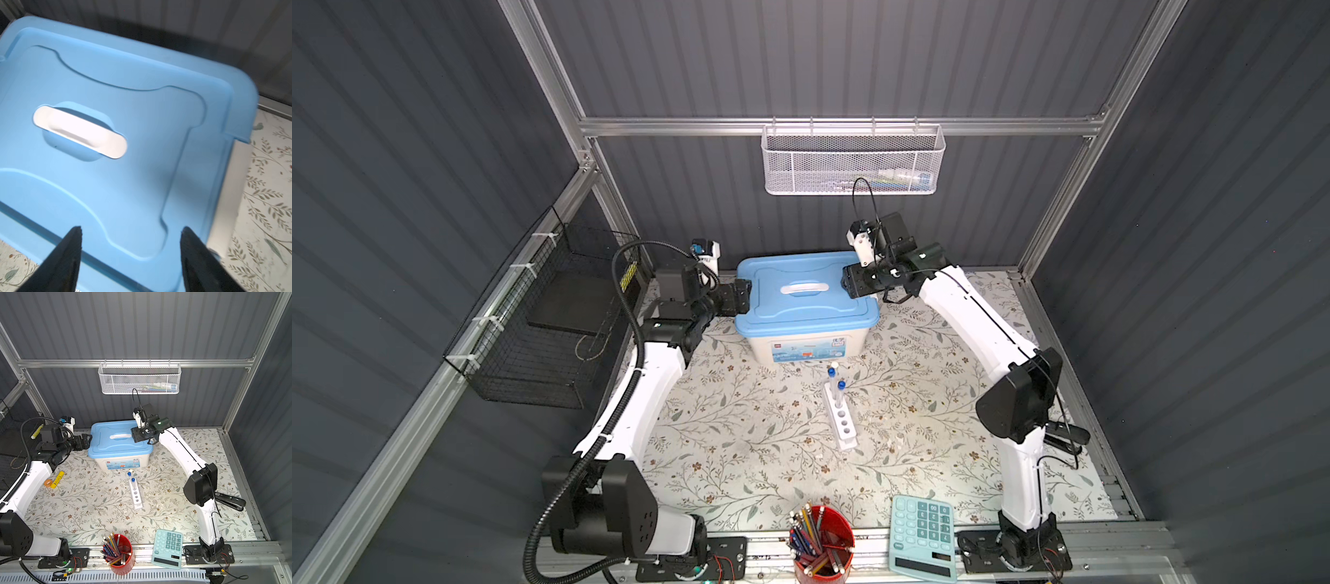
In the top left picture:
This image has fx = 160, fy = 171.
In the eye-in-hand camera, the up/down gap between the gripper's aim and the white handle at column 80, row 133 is 1.7 cm up.
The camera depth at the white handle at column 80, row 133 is 17.4 cm.
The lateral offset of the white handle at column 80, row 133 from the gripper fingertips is 5.2 cm left.
